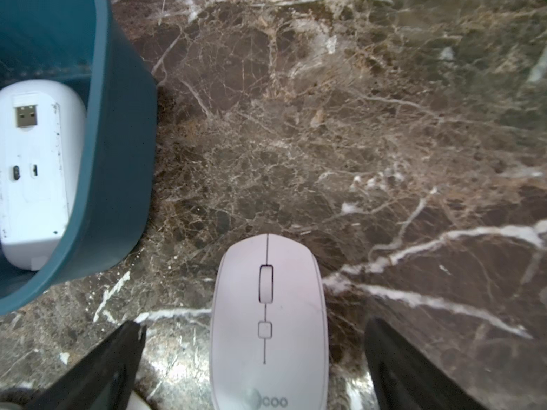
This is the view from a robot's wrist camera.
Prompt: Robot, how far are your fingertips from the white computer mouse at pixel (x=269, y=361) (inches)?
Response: About 0.9 in.

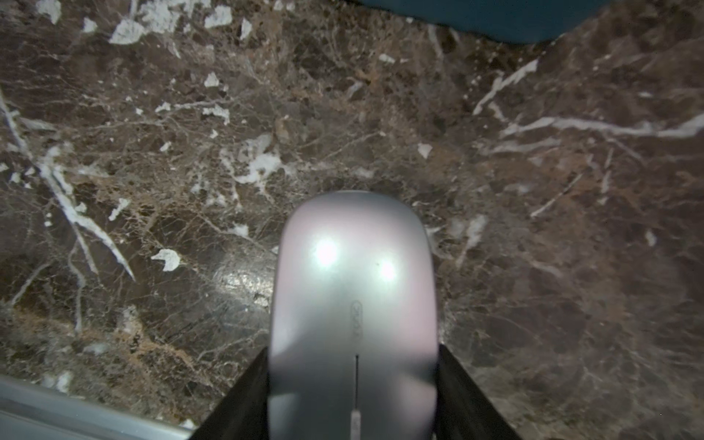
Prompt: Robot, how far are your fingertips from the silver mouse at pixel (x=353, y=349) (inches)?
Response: About 0.8 in.

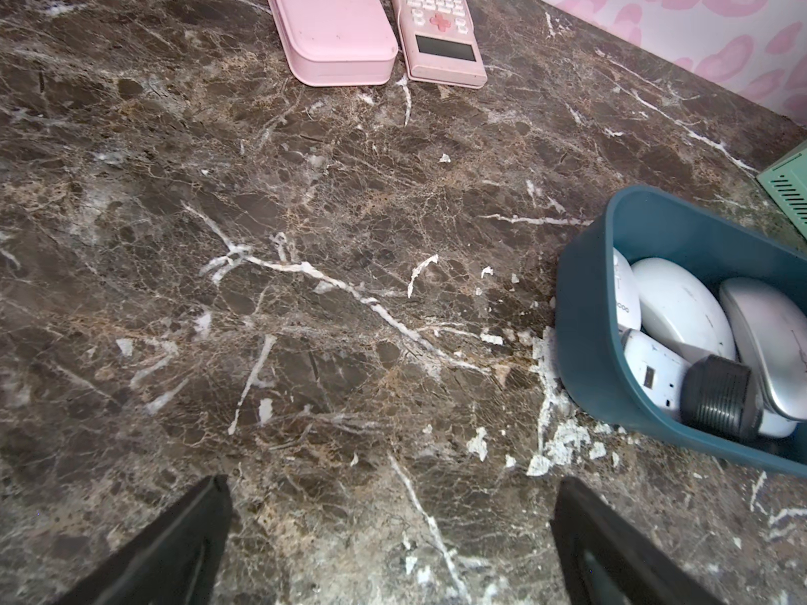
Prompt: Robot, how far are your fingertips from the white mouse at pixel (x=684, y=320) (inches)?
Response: About 11.1 in.

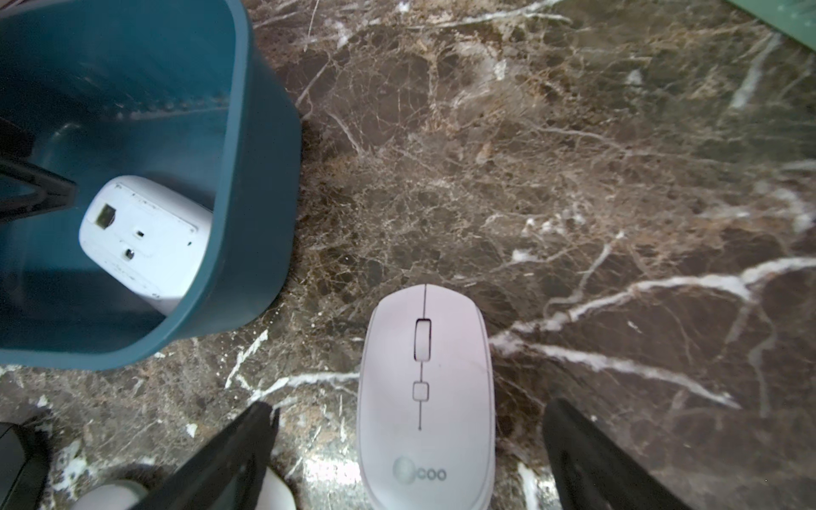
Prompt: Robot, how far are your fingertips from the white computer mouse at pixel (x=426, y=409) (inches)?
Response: About 0.9 in.

